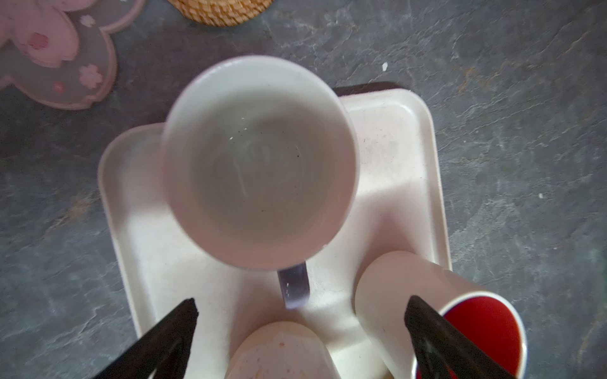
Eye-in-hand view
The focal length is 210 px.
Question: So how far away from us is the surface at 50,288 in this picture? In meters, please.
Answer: The surface at 50,288 sits about 0.16 meters away.

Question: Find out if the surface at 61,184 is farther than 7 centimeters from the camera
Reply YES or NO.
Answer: YES

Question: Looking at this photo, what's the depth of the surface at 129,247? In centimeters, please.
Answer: Its depth is about 16 centimeters.

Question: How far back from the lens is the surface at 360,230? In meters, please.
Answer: Estimated at 0.20 meters.

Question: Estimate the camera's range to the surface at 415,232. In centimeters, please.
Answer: Close to 21 centimeters.

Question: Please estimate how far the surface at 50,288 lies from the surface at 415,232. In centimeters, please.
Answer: About 30 centimeters apart.

